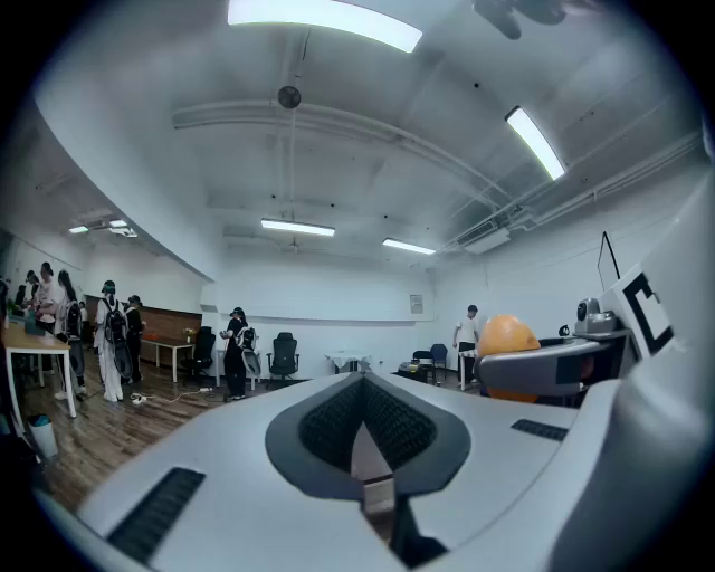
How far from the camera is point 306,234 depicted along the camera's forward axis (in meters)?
3.931

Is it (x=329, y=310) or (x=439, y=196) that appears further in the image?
(x=329, y=310)

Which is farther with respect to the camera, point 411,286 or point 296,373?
point 411,286

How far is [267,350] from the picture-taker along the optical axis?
357.4cm

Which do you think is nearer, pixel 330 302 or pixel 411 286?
pixel 330 302

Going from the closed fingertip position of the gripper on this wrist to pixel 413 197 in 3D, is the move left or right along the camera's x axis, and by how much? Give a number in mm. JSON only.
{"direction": "right", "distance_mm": 992}

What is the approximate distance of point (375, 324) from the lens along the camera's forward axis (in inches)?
179.85

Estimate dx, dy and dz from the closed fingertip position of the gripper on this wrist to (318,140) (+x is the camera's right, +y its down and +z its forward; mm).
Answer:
(-592, -2084, 1735)

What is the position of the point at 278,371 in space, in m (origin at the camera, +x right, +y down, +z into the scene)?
(-1.690, 1.705, 3.051)

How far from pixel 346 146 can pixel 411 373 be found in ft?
12.954

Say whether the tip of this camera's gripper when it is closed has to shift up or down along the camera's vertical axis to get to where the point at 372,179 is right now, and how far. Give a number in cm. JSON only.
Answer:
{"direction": "up", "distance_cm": 190.7}

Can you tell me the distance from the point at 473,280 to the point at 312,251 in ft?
14.270

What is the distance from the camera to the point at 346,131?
5.717ft

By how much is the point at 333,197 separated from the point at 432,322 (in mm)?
4583

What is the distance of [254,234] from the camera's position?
3.565 m

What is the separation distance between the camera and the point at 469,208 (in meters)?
3.045

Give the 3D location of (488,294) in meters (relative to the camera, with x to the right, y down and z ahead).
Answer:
(3.129, 0.154, 3.600)

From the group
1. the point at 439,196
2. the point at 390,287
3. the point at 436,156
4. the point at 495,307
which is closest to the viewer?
the point at 436,156

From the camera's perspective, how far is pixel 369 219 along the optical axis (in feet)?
11.818

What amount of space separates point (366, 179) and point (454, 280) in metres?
3.728

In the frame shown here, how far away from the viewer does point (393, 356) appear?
178.47 inches

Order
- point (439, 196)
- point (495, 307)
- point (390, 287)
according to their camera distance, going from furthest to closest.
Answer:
point (390, 287)
point (495, 307)
point (439, 196)

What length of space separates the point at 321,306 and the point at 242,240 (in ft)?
8.497

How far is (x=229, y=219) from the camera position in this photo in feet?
10.232

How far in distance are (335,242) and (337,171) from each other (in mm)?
1985

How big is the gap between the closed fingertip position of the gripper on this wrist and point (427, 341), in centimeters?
553.2

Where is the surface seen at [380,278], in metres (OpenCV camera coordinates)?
(0.544, -0.272, 4.859)
